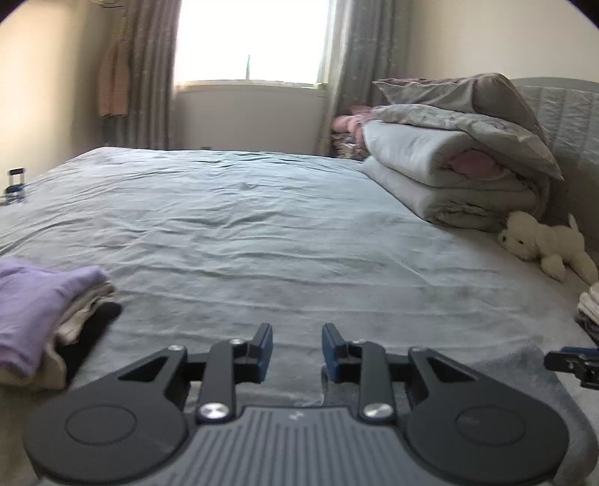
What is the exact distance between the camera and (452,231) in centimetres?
60.9

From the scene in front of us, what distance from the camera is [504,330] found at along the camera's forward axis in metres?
0.302

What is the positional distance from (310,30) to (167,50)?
49.61 inches

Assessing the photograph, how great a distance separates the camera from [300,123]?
7.212 ft

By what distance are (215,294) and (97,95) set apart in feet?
8.472

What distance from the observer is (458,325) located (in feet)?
1.020

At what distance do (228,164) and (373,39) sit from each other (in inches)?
75.53

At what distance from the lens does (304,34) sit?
189.9cm

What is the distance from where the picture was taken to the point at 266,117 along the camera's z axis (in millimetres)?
2159

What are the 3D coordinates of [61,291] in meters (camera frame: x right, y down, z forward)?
(-0.205, 0.025, 0.182)

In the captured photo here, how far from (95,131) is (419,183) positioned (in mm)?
2528

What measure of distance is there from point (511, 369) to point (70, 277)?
438 mm

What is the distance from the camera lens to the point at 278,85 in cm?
205.1

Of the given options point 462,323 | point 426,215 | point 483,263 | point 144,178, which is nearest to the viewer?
point 462,323

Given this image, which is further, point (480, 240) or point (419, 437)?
point (480, 240)

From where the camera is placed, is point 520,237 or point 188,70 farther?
point 188,70

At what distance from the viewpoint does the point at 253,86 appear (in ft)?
6.666

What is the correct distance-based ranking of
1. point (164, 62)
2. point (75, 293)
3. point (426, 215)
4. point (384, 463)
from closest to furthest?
point (384, 463)
point (75, 293)
point (426, 215)
point (164, 62)

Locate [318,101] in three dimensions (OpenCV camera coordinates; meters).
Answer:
(0.197, -1.394, 2.119)

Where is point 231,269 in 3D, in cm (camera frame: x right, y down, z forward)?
(-8.6, 0.8, 36.9)

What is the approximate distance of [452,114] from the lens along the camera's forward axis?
2.100ft

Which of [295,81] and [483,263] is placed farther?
[295,81]

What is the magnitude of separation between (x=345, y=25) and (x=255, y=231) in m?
2.305
